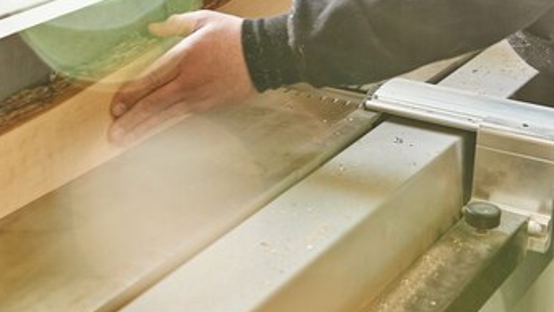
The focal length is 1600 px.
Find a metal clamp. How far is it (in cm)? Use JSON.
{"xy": [519, 174], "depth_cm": 194.5}
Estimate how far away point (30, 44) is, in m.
1.856
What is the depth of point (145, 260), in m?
1.722
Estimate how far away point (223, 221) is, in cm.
179.0
